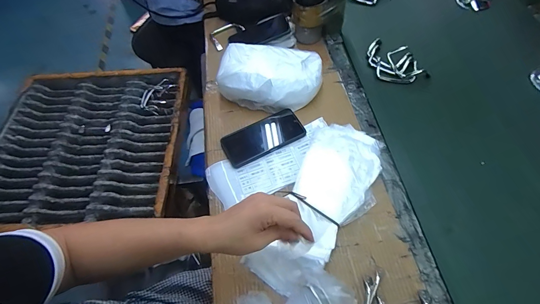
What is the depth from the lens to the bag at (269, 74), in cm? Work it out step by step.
Edges: (217, 72), (321, 86)
True span across the view ≈ 22.8 cm
Span in pixels = √((321 - 217)² + (86 - 72)²) = 105 px
Focal length ≈ 300 px
Distance = focal length · true span / span in pixels = 300 · 22.8 / 105 = 65.1 cm
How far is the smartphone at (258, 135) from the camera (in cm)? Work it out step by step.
Edges: (225, 156), (299, 121)
True span across the view ≈ 16.8 cm
Span in pixels = √((299 - 225)² + (156 - 121)²) = 82 px
Distance = focal length · true span / span in pixels = 300 · 16.8 / 82 = 61.5 cm
